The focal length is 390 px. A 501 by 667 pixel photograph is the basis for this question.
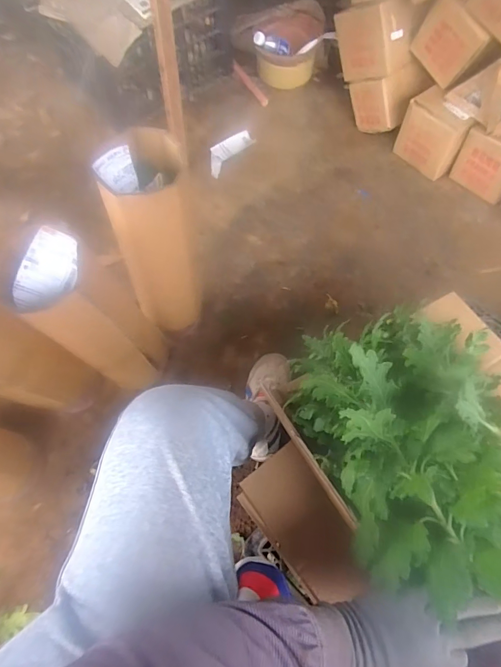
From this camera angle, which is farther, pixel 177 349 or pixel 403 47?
pixel 403 47

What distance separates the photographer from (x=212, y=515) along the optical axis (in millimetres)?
392

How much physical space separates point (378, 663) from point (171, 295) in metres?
0.68

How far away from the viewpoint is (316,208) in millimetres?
1176

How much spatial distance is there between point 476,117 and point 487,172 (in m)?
0.15

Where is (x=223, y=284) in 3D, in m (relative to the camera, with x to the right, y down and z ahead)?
(-0.073, -0.133, 1.079)

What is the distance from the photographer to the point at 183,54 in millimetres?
1289

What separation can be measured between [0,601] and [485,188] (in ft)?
5.08

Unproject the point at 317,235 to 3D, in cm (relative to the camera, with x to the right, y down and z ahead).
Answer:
(19.4, -28.3, 114.5)

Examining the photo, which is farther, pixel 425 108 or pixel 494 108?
pixel 425 108

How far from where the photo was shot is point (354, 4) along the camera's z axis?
111.4cm

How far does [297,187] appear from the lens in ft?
3.97

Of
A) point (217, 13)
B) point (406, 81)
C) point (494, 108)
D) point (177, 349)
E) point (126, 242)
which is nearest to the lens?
point (126, 242)

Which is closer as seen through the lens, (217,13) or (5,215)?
(5,215)

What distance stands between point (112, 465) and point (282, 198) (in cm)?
100.7

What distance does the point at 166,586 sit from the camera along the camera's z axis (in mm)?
332

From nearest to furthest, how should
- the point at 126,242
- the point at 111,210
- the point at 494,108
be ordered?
the point at 111,210 < the point at 126,242 < the point at 494,108

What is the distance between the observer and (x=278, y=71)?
1295 millimetres

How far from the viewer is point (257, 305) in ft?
3.32

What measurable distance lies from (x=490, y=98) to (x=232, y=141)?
0.71m

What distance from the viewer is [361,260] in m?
1.08

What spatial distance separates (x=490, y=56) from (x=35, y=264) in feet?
3.73

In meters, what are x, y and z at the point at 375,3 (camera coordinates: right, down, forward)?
(0.331, -0.877, 1.073)
